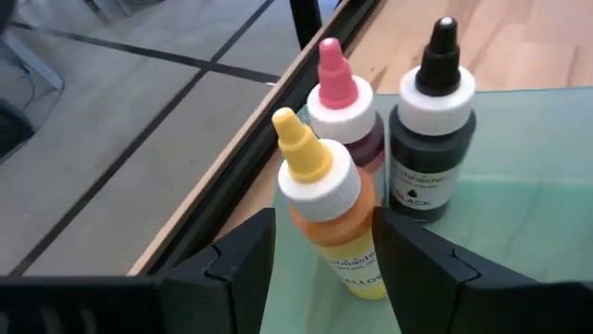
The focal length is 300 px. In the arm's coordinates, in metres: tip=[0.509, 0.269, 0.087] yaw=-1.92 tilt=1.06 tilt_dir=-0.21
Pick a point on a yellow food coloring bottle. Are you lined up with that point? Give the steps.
Yellow food coloring bottle: pixel (334, 213)
Spot straight below the gripper: (326, 222)
Gap right in the image ~ 0.004 m
Gap up in the image ~ -0.002 m
Image right, in the arm's axes = (cos(yaw), sin(yaw)) = (cos(-1.92), sin(-1.92)) = (-0.342, -0.940)
Image up, in the arm's axes = (-sin(yaw), cos(yaw)) = (0.940, -0.342)
Move = gap right * image right + gap up * image up = 0.004 * (-0.342, -0.940) + (-0.002) * (0.940, -0.342) = (-0.003, -0.003) m
New position = tip + move = (0.509, 0.269) + (-0.003, -0.003) = (0.506, 0.266) m
Length of the move = sqrt((-0.003)**2 + (-0.003)**2) = 0.004 m
Lined up (within 0.02 m)? 0.004 < 0.02, so yes
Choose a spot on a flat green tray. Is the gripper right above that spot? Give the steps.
Flat green tray: pixel (519, 231)
Spot straight below the gripper: (326, 222)
Gap right in the image ~ 0.093 m
Gap up in the image ~ 0.021 m, after correcting for the viewing angle (in raw pixels, the point is below the landing spot)
Image right, in the arm's axes = (cos(yaw), sin(yaw)) = (cos(-1.92), sin(-1.92)) = (-0.342, -0.940)
Image up, in the arm's axes = (-sin(yaw), cos(yaw)) = (0.940, -0.342)
Move = gap right * image right + gap up * image up = 0.093 * (-0.342, -0.940) + 0.021 * (0.940, -0.342) = (-0.012, -0.095) m
New position = tip + move = (0.509, 0.269) + (-0.012, -0.095) = (0.497, 0.174) m
Length of the move = sqrt((-0.012)**2 + (-0.095)**2) = 0.096 m
Lined up (within 0.02 m)? 0.096 >= 0.02, so no
